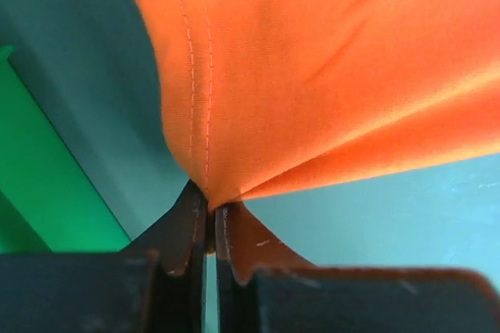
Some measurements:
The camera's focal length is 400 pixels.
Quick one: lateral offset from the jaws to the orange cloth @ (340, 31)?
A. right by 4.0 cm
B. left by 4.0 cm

A

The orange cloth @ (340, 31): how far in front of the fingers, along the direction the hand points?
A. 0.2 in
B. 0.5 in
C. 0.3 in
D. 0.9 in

D

